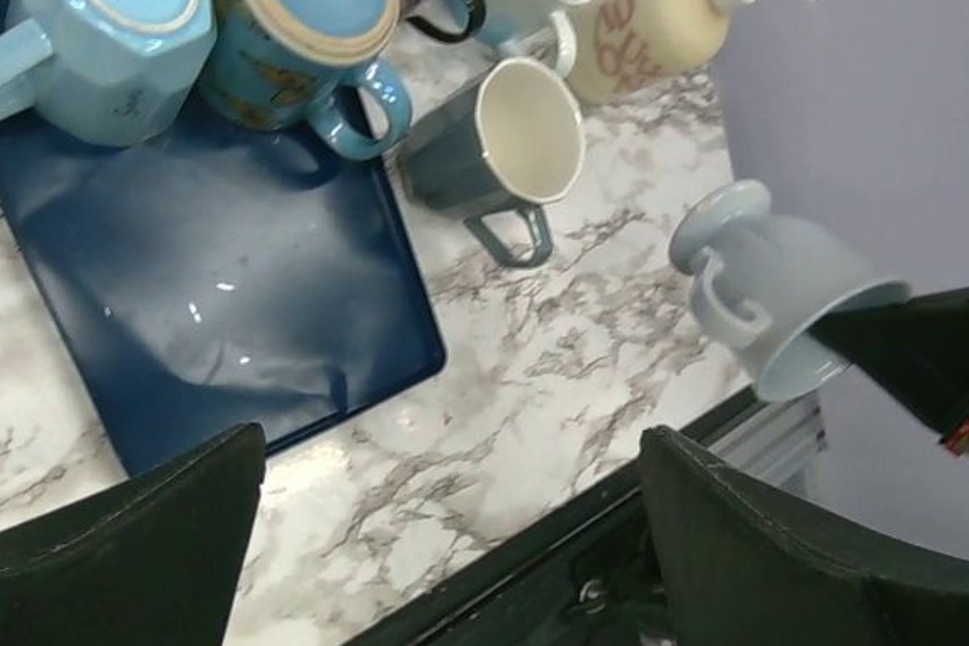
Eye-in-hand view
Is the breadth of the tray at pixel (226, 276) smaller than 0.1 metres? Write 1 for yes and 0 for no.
0
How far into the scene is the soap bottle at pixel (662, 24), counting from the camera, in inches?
The depth is 18.4 inches.
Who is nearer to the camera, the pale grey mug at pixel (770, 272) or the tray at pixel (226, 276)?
The pale grey mug, it seems.
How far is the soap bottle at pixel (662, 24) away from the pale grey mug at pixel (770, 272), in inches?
I'd say 9.7 inches.
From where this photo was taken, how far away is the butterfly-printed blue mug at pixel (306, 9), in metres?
The camera is 0.304 metres from the butterfly-printed blue mug at pixel (306, 9).
